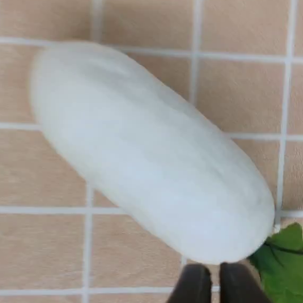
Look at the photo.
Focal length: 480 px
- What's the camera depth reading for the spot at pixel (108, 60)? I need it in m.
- 0.197 meters
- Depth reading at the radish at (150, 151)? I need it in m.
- 0.188 meters
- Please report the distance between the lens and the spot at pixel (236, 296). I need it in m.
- 0.094 meters
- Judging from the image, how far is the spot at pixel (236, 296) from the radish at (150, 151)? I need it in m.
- 0.099 meters
